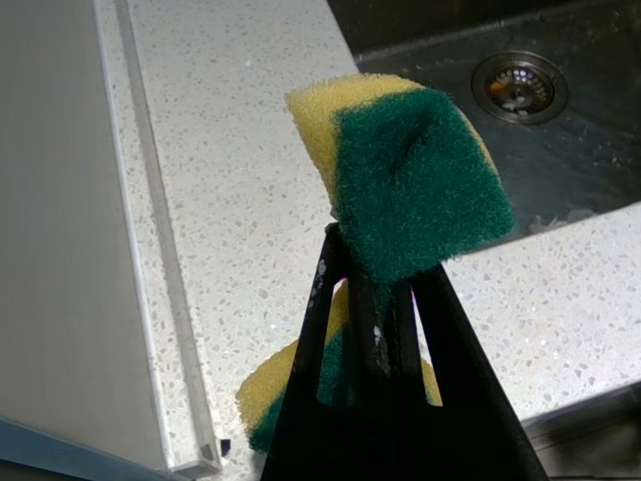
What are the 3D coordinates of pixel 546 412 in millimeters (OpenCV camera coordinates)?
(116, 89, 282)

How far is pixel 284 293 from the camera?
32.6cm

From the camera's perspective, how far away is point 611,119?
2.148 ft

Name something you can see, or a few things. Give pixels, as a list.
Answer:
- sponge (409, 173)

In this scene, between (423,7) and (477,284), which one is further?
(423,7)

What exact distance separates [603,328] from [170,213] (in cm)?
26.8

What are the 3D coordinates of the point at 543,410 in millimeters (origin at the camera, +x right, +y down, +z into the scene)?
(116, 88, 283)

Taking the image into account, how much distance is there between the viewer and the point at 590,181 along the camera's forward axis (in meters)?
0.617

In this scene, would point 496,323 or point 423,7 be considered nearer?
point 496,323

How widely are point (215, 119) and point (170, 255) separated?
117 mm

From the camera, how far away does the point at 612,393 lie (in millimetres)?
288

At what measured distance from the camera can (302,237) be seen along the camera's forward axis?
345 mm

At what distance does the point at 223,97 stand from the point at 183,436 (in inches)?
9.72

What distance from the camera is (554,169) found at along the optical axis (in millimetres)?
626

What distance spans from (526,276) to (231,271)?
17.6 cm

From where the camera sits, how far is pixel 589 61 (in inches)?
27.43

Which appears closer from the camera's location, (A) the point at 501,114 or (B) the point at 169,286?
(B) the point at 169,286

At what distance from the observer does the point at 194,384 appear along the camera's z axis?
28.1cm
